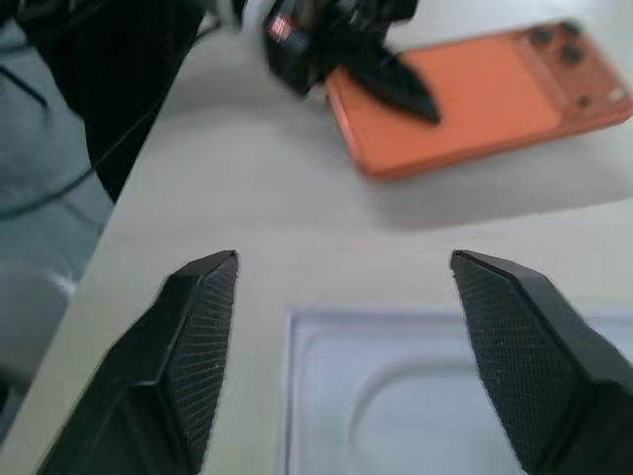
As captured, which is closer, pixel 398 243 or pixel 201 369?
pixel 201 369

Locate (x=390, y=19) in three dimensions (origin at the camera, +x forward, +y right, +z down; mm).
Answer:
(242, 49, -136)

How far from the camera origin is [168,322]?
66 millimetres

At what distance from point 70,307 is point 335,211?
0.453 ft

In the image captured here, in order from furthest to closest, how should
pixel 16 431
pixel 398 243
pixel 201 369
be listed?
pixel 398 243 > pixel 16 431 > pixel 201 369

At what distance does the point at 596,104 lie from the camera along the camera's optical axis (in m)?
0.223

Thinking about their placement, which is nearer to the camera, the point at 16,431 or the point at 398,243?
the point at 16,431

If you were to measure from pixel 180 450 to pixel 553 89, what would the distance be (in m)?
0.269

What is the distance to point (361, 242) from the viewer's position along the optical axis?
0.646ft

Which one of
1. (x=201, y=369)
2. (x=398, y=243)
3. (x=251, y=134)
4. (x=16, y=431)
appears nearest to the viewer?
(x=201, y=369)

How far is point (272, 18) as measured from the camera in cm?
22.8

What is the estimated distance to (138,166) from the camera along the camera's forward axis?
246mm

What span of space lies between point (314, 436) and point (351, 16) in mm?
226

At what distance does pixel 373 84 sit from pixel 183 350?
20.4 centimetres

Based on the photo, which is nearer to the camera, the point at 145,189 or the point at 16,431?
the point at 16,431

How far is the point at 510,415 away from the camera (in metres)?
0.074

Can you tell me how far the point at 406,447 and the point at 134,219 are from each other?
0.176 m

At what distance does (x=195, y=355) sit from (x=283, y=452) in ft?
0.270

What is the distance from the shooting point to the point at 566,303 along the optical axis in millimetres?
69

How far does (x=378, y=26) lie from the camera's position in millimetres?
241

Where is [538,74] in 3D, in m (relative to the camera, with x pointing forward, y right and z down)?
(0.240, 0.141, -0.101)

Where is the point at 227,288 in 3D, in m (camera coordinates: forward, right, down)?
(0.094, -0.020, 0.012)

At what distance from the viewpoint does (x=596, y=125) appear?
21.9cm
